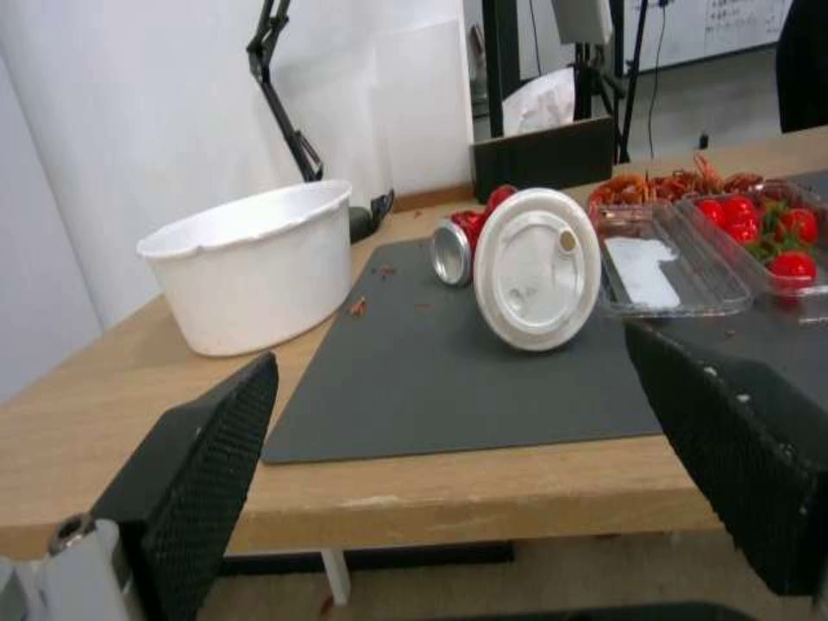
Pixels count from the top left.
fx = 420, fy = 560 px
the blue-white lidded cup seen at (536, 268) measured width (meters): 0.09
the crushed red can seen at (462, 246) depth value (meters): 0.42
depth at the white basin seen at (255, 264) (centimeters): 38
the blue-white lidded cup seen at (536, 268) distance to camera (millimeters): 300
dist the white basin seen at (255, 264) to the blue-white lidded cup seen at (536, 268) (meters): 0.24
